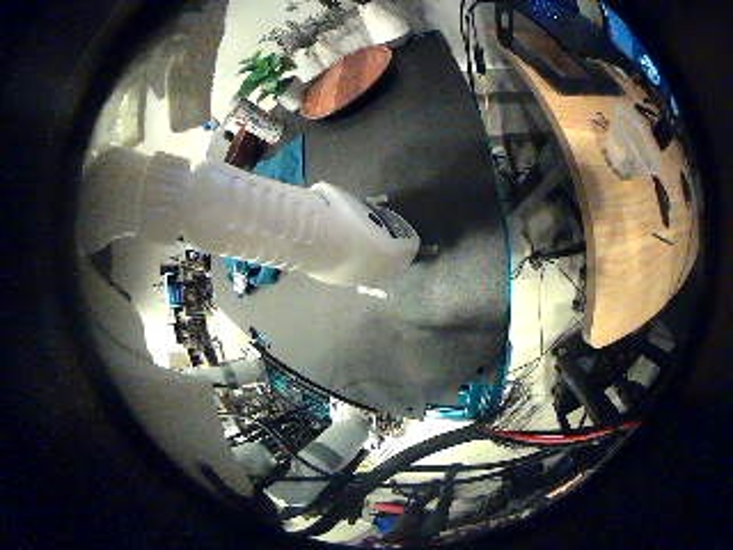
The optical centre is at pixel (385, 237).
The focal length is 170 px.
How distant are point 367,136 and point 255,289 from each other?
18.45 inches

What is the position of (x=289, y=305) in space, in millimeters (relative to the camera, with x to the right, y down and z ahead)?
(-211, 155, 307)

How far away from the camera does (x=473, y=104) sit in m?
0.22

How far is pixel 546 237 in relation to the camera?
0.74m

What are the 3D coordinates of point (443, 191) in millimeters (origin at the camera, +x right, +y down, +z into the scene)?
(70, -54, 221)

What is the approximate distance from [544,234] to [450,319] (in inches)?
37.53

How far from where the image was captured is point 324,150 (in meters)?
0.33

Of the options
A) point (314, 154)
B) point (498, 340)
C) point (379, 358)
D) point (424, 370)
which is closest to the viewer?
point (498, 340)

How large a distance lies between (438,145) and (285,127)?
508 mm

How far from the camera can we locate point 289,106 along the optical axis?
379 millimetres

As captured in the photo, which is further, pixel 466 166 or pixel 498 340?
pixel 466 166

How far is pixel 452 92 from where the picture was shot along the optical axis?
0.772 ft

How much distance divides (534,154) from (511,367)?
51.57 inches

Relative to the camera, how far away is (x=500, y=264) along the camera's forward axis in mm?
179

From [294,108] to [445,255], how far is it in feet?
1.84

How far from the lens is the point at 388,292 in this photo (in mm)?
229

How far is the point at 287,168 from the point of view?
0.35m

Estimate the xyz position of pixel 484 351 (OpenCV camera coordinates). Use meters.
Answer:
(0.116, 0.149, 0.167)

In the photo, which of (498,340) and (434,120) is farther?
(434,120)

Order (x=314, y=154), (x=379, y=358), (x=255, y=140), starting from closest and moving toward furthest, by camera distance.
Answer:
(x=379, y=358), (x=314, y=154), (x=255, y=140)

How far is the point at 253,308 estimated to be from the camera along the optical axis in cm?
36.7

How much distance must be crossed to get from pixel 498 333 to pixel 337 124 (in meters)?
0.47

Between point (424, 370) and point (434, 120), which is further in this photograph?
point (434, 120)
